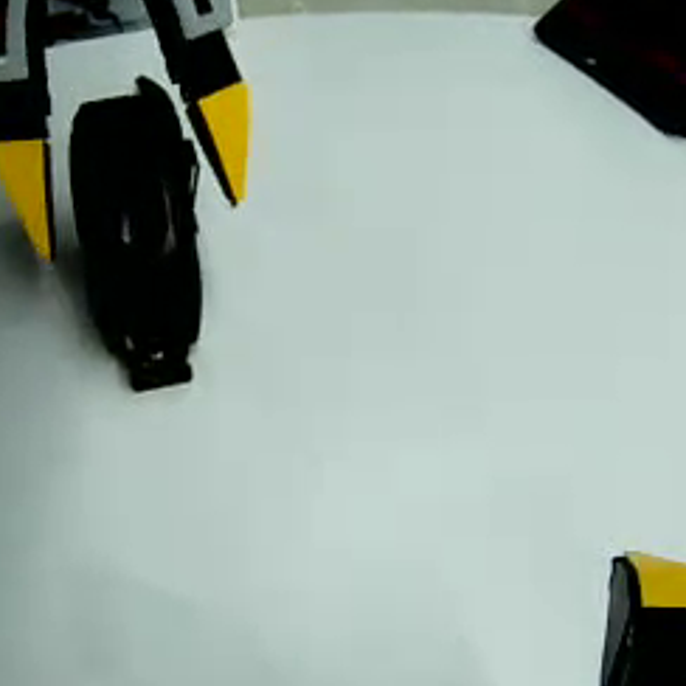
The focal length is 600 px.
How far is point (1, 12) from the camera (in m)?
0.197
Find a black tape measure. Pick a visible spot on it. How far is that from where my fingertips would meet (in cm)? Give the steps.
Where the fingertips would meet: at (281, 537), depth ≈ 12.5 cm
Black tape measure: at (130, 147), depth ≈ 21.7 cm
Forward = object depth - fingertip depth = 21.7 - 12.5 = 9.2 cm
Right of the fingertips ≈ -5.4 cm
Down from the fingertips ≈ -10.6 cm
Total distance = √(forward² + right² + down²) = √(9.2² + (-5.4)² + (-10.6)²) = 15.0 cm
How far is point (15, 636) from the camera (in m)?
0.146
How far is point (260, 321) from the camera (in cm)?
25.0
